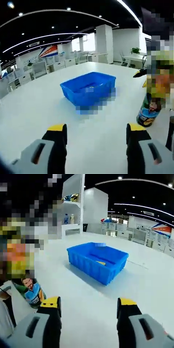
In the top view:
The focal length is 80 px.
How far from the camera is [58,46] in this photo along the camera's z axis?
19.348 ft

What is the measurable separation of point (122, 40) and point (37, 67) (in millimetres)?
4867

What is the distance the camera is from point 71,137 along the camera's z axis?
0.620ft

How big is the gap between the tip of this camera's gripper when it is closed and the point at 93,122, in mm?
128

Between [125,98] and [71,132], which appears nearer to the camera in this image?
[71,132]

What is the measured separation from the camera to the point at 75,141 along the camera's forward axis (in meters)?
0.175

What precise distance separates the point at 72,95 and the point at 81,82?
0.530 feet

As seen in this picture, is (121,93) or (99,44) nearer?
(121,93)

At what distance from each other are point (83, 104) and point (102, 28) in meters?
4.936

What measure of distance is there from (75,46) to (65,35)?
1453 mm

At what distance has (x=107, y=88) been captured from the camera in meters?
0.344

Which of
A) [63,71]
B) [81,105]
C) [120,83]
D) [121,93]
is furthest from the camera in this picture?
[63,71]

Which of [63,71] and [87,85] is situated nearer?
[87,85]

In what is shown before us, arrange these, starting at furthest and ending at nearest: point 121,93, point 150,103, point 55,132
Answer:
point 121,93, point 150,103, point 55,132

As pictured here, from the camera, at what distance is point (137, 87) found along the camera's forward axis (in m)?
0.383

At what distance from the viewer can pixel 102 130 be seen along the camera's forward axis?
20.0cm

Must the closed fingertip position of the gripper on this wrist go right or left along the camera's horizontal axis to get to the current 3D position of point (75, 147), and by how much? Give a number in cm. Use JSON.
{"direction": "left", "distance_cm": 5.0}

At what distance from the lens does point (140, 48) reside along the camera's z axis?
332.0 centimetres

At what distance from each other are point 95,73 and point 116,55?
5.014 meters

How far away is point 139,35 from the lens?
9.683ft

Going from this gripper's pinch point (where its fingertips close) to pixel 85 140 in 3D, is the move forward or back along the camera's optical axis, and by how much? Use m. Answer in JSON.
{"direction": "forward", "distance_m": 0.056}

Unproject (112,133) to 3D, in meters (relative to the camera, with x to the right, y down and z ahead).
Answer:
(0.072, 0.137, 0.183)

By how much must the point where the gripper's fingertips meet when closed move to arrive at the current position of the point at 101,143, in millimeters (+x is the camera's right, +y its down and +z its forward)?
(21, 101, 39)

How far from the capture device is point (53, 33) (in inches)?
154.01

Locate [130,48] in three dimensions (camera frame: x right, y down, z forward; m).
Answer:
(2.601, -2.409, 3.729)

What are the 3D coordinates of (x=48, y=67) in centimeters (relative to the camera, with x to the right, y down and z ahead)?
(-122.3, -59.9, 212.0)

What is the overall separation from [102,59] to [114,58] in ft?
3.917
